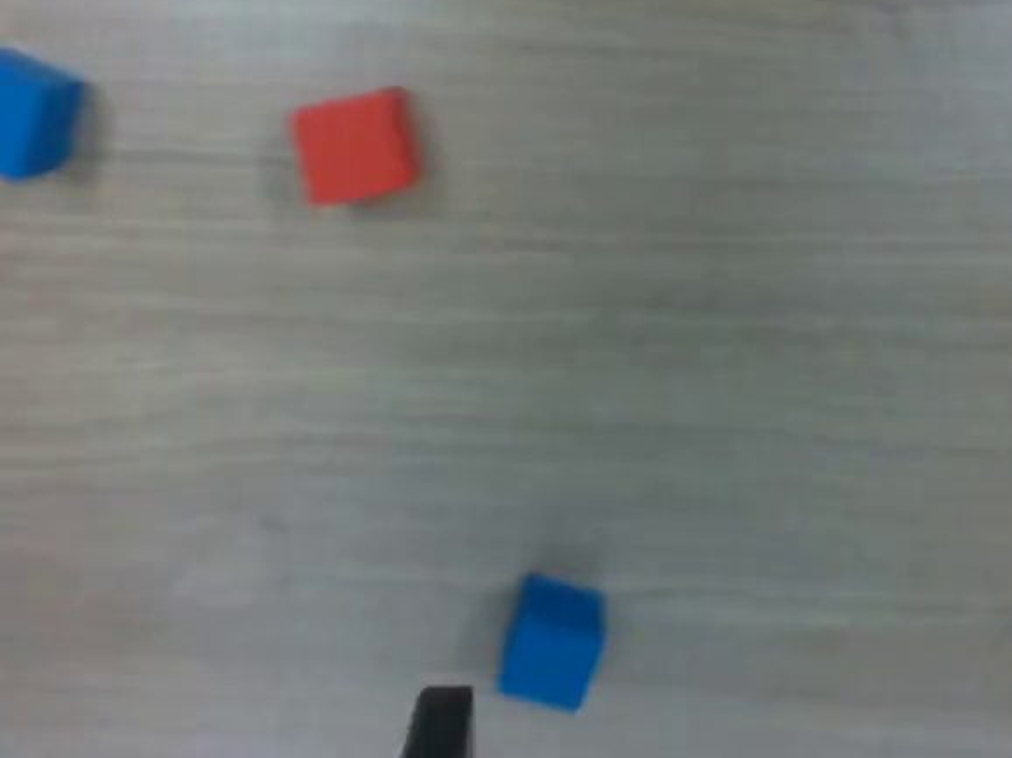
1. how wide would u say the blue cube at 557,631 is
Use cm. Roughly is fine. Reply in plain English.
The blue cube at 557,631 has a width of 3 centimeters.
